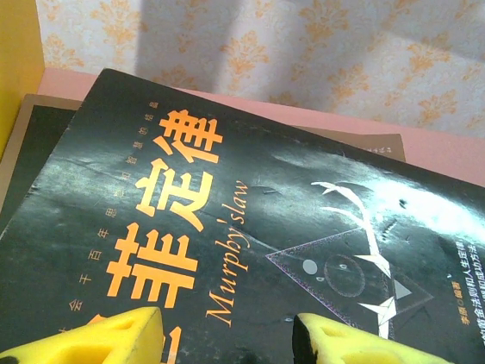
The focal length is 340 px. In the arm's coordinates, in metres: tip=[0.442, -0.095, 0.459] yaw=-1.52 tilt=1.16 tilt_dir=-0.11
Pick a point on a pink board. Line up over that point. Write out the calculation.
Pink board: at (469, 146)
Spot straight below the gripper: (216, 344)
Error right in the picture ≈ 0.219 m
Error up in the picture ≈ 0.181 m
Picture right, in the arm's axes = (cos(yaw), sin(yaw)) = (cos(-1.52), sin(-1.52)) = (0.051, -0.999)
Picture up, in the arm's axes = (-sin(yaw), cos(yaw)) = (0.999, 0.051)
Move = error right × picture right + error up × picture up = 0.219 × (0.051, -0.999) + 0.181 × (0.999, 0.051) = (0.192, -0.210) m
Target = tip + move = (0.442, -0.095) + (0.192, -0.210) = (0.634, -0.305) m
Length of the move = √(0.192² + (-0.210)²) = 0.285 m
Lined up to begin with (within 0.02 m)? 0.285 ≥ 0.02, so no
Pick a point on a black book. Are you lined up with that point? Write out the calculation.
Black book: at (236, 232)
Spot straight below the gripper: (216, 344)
Error right in the picture ≈ 0.006 m
Error up in the picture ≈ 0.039 m
Picture right, in the arm's axes = (cos(yaw), sin(yaw)) = (cos(-1.52), sin(-1.52)) = (0.051, -0.999)
Picture up, in the arm's axes = (-sin(yaw), cos(yaw)) = (0.999, 0.051)
Move = error right × picture right + error up × picture up = 0.006 × (0.051, -0.999) + 0.039 × (0.999, 0.051) = (0.039, -0.004) m
Target = tip + move = (0.442, -0.095) + (0.039, -0.004) = (0.481, -0.099) m
Length of the move = √(0.039² + (-0.004)²) = 0.039 m
Lined up (within 0.02 m)? 0.039 ≥ 0.02, so no
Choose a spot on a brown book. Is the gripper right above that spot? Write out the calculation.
Brown book: at (25, 141)
Spot straight below the gripper: (216, 344)
Error right in the picture ≈ -0.081 m
Error up in the picture ≈ 0.080 m
Picture right, in the arm's axes = (cos(yaw), sin(yaw)) = (cos(-1.52), sin(-1.52)) = (0.051, -0.999)
Picture up, in the arm's axes = (-sin(yaw), cos(yaw)) = (0.999, 0.051)
Move = error right × picture right + error up × picture up = -0.081 × (0.051, -0.999) + 0.080 × (0.999, 0.051) = (0.076, 0.085) m
Target = tip + move = (0.442, -0.095) + (0.076, 0.085) = (0.518, -0.010) m
Length of the move = √(0.076² + 0.085²) = 0.114 m
Lined up (within 0.02 m)? 0.114 ≥ 0.02, so no
